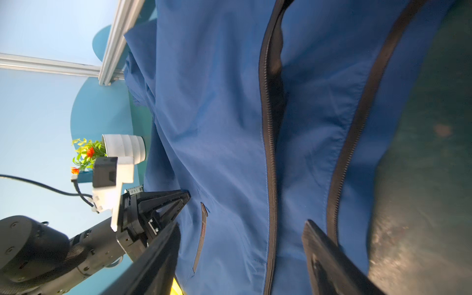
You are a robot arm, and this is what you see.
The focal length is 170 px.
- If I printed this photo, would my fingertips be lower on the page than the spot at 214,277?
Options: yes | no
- no
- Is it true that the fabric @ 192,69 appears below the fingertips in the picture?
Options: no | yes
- no
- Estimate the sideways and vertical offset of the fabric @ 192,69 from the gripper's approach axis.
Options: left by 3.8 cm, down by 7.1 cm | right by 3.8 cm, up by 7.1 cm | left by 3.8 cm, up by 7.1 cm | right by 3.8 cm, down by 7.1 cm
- left by 3.8 cm, up by 7.1 cm
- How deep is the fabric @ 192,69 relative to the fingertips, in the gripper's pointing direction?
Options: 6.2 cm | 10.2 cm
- 10.2 cm
